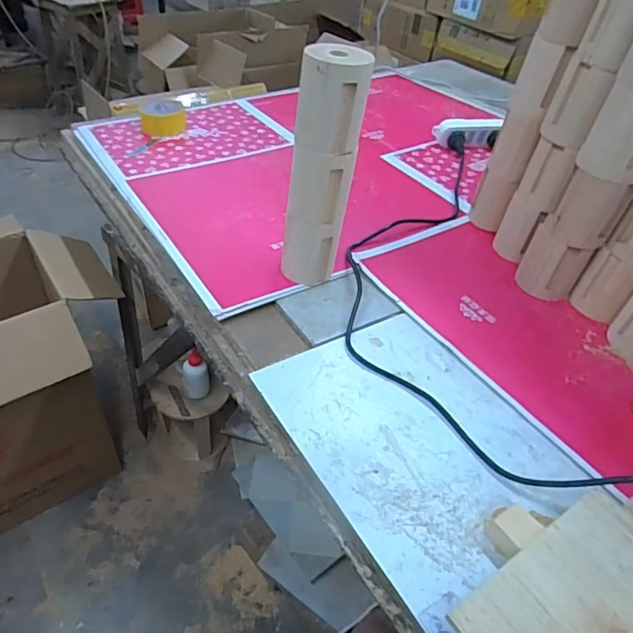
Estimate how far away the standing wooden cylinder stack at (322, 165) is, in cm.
62.5
